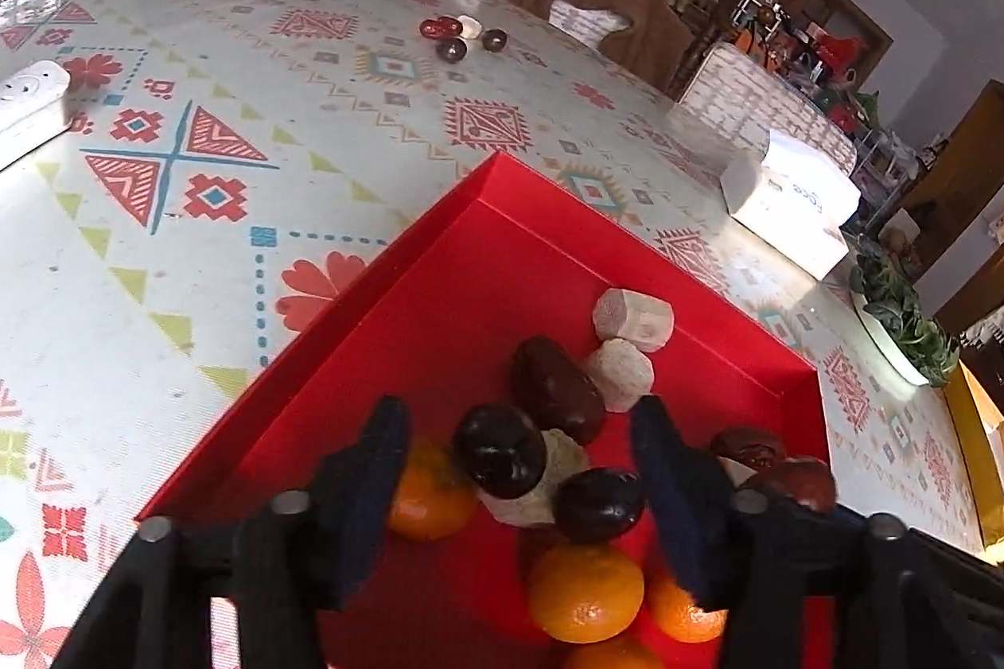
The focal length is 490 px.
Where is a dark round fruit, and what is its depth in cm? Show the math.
Location: (498, 443)
Edge pixels: (470, 410), (531, 489)
Apparent span = √((531 − 470)² + (489 − 410)²) = 100 px
Physical span ≈ 2.8 cm
Depth = focal length × physical span ÷ apparent span = 490 × 2.8 ÷ 100 = 13.7 cm
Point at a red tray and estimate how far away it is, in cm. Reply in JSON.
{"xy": [511, 260], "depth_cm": 24.9}
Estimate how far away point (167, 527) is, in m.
0.060
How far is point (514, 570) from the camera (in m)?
0.141
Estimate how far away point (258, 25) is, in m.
0.312
